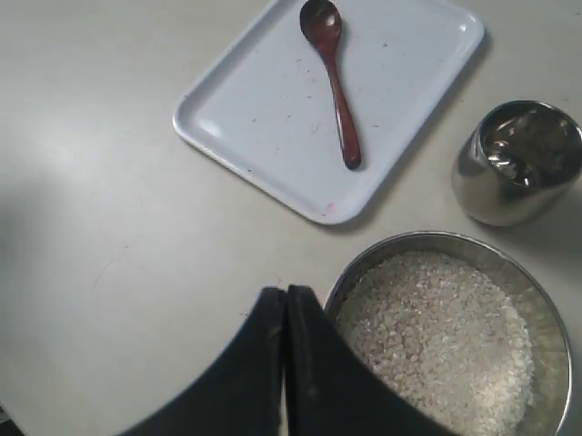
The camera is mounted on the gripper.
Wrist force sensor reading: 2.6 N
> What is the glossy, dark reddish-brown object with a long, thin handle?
A spoon
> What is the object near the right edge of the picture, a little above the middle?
It is a shiny metal cup.
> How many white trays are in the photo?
One
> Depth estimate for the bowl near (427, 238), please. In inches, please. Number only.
11.1
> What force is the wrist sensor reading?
The wrist force sensor reads 2.6 N.
